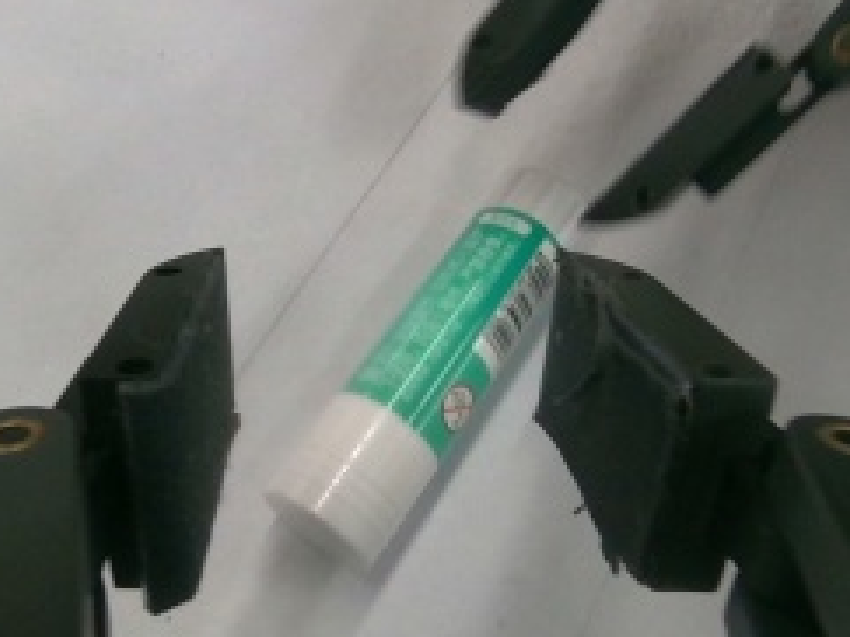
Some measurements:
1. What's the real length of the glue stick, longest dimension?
approximately 10 cm
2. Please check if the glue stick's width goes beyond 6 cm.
no
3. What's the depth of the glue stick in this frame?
approximately 14 cm
